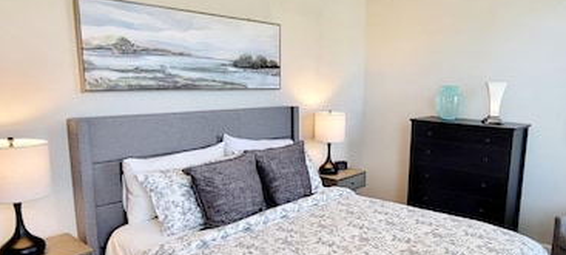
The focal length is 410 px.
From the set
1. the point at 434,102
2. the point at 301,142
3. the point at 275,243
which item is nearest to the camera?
the point at 275,243

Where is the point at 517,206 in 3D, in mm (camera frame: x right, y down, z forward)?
(2007, 672, 3186)

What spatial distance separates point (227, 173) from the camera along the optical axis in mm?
2520

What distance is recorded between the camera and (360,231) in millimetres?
2264

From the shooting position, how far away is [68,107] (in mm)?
2544

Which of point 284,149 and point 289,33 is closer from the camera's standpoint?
point 284,149

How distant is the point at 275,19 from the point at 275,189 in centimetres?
154

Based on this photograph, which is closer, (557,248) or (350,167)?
(557,248)

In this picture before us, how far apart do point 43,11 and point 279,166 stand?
157cm

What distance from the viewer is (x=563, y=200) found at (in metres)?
3.10

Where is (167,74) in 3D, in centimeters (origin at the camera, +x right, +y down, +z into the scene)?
(-75, -35, 288)

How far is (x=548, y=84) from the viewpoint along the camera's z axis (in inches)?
122

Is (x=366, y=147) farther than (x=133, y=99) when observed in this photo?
Yes

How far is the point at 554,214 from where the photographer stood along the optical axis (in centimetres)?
316

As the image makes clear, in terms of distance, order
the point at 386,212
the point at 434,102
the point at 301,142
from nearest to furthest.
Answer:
1. the point at 386,212
2. the point at 301,142
3. the point at 434,102

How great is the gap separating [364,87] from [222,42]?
1.88 m

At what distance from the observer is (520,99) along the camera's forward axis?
10.7 ft

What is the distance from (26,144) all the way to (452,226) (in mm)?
2319

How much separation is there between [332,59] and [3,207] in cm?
279

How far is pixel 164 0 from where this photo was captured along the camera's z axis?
9.33 ft

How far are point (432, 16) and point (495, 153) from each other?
4.93 feet

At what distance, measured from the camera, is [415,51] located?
3.95 metres

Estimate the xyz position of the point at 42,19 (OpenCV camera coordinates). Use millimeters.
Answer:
(-1262, -576, 2420)
